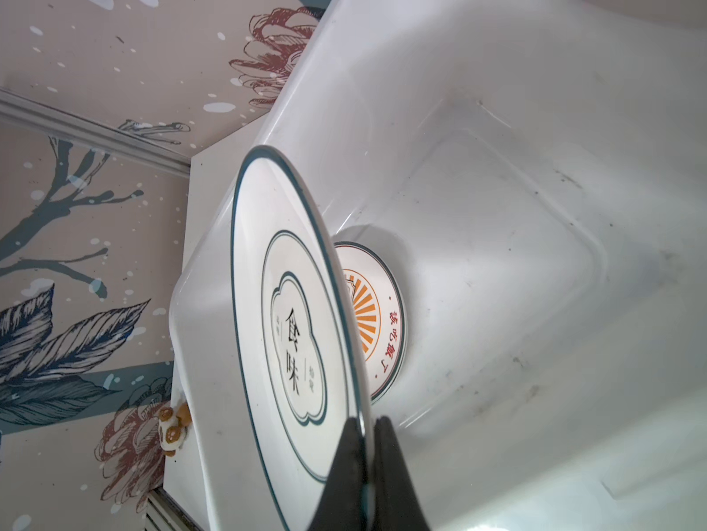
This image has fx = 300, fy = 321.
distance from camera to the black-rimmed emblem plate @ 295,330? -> 15.4cm
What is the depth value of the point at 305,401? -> 15.3cm
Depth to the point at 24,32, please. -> 43.3cm
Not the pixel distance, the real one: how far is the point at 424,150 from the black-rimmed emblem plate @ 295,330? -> 25.3cm
